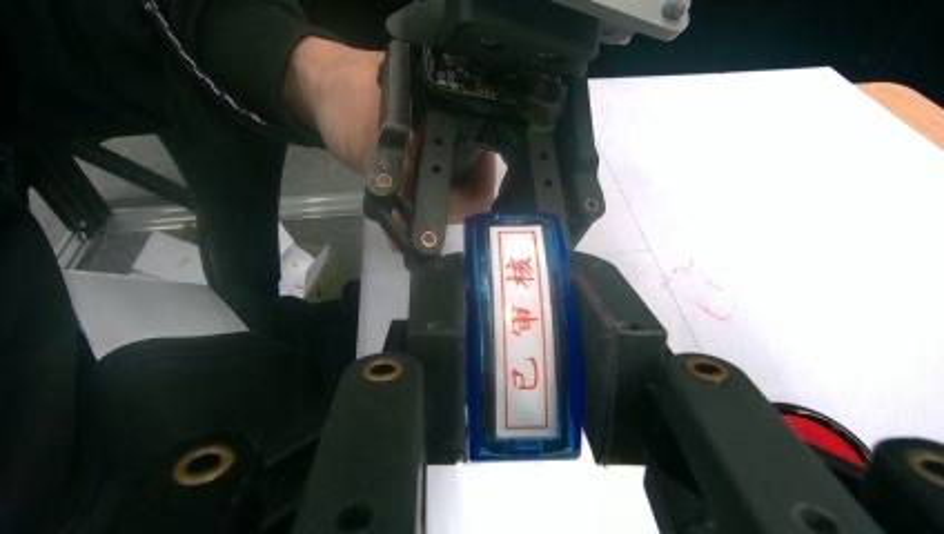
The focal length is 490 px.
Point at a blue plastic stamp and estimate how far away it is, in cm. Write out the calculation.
Position in the image: (526, 392)
Endpoints: (521, 214), (525, 456)
Size in the image = sqrt((525 - 521)**2 + (456 - 214)**2) = 242 px
True size ~ 4.3 cm
Depth = focal length * true size / size in the image = 490 * 4.3 / 242 = 8.7 cm
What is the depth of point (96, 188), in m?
1.45
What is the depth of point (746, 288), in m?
0.31
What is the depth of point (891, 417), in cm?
25.5
